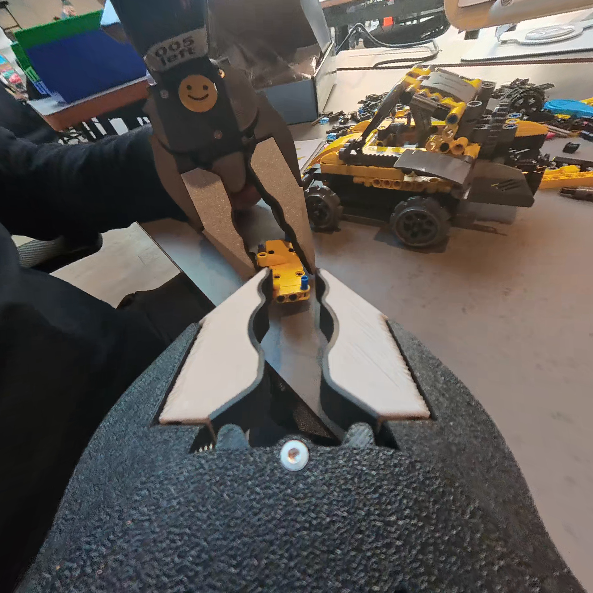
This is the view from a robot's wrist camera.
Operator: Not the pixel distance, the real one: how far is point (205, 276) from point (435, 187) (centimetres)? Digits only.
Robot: 20
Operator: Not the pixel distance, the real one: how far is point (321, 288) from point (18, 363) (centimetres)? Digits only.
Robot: 19
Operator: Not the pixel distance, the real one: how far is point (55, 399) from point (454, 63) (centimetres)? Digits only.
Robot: 72
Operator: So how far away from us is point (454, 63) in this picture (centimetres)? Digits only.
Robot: 45
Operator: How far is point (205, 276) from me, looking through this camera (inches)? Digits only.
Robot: 9
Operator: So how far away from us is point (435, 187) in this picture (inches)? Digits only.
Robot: 7
